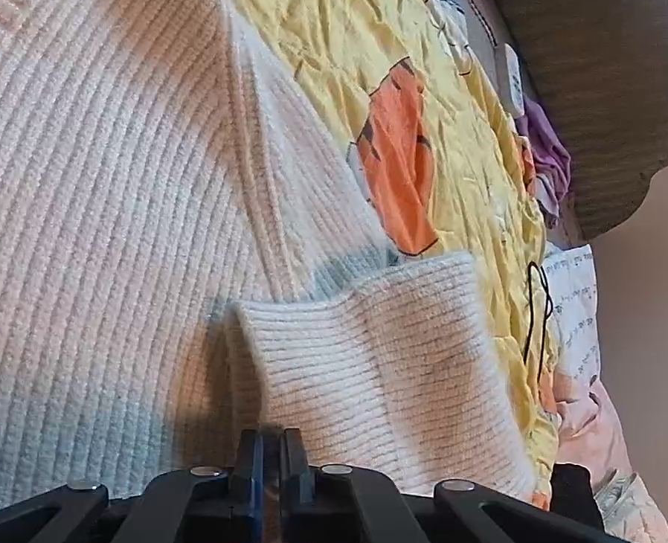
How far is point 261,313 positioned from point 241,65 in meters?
0.079

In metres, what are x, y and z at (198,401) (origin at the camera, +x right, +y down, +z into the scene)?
(-0.036, 0.034, 0.142)

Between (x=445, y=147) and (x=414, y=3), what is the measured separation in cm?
16.7

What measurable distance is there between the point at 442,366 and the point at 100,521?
0.147 metres

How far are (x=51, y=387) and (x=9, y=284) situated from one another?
24mm

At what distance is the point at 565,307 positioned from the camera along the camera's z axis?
3.012 ft

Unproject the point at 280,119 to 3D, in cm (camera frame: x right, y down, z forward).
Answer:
(-1.9, -5.6, 20.1)

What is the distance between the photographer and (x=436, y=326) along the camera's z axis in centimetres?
20.3

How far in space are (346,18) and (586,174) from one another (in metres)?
1.708

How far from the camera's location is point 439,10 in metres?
0.550

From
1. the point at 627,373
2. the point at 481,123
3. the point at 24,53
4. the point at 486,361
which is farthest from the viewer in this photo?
the point at 627,373

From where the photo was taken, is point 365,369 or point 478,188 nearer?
point 365,369

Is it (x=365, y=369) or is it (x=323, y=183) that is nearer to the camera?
(x=365, y=369)

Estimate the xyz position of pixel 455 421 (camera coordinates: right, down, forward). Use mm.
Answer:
(47, 56, 203)

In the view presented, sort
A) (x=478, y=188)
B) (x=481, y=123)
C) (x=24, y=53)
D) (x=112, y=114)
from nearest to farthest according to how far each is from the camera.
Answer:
(x=24, y=53) → (x=112, y=114) → (x=478, y=188) → (x=481, y=123)

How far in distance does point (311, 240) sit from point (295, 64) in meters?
0.088

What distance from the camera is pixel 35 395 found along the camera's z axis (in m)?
0.101

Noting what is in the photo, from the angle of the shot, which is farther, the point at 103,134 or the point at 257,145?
the point at 257,145

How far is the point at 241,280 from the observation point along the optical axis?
165mm

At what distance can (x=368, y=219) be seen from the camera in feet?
0.794

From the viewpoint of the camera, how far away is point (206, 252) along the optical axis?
15.6 cm

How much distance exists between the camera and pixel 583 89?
1.448 meters

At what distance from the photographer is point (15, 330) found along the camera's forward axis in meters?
0.101
